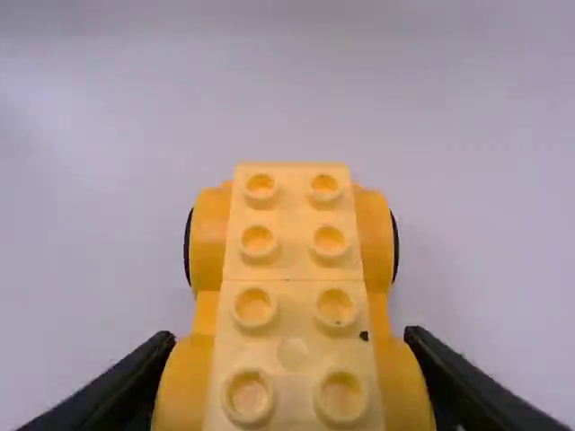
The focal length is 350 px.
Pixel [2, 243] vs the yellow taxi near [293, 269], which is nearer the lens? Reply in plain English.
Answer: Comparing pixel [2, 243] and the yellow taxi near [293, 269], the smaller distance from the camera belongs to the yellow taxi near [293, 269].
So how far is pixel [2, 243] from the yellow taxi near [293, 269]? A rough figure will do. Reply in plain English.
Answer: A string stretched from pixel [2, 243] to the yellow taxi near [293, 269] would measure 12 cm.
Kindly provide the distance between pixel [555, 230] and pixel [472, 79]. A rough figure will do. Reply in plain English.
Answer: In the real scene, pixel [555, 230] and pixel [472, 79] are separated by 10 cm, point to point.
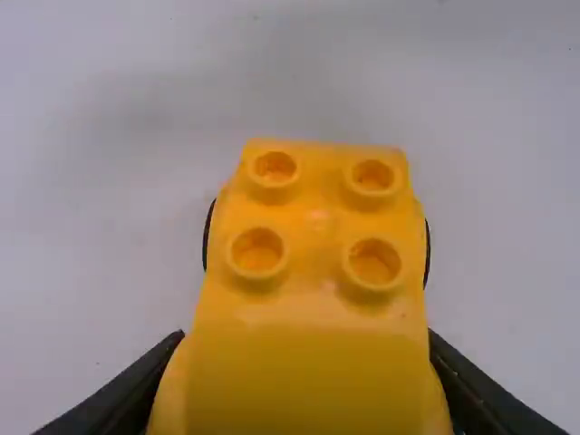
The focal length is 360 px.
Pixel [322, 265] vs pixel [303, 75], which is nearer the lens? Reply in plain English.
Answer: Comparing pixel [322, 265] and pixel [303, 75], the smaller distance from the camera belongs to pixel [322, 265].
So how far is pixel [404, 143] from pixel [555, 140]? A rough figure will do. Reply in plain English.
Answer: A string stretched from pixel [404, 143] to pixel [555, 140] would measure 7 cm.
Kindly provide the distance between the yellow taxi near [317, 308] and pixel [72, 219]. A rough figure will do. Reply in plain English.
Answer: In the real scene, the yellow taxi near [317, 308] and pixel [72, 219] are separated by 11 cm, point to point.
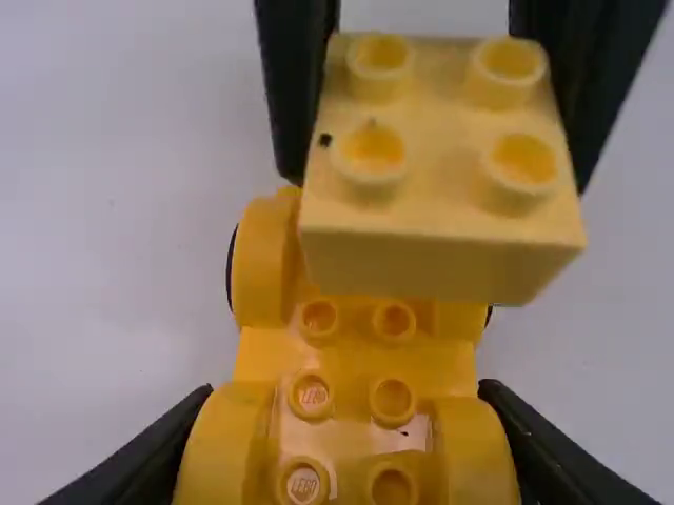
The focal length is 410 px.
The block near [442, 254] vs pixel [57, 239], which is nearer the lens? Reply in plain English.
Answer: Comparing the block near [442, 254] and pixel [57, 239], the smaller distance from the camera belongs to the block near [442, 254].
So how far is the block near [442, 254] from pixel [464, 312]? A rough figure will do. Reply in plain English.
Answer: A string stretched from the block near [442, 254] to pixel [464, 312] would measure 4 cm.
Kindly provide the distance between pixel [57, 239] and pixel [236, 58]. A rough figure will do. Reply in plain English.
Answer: In the real scene, pixel [57, 239] and pixel [236, 58] are separated by 11 cm, point to point.
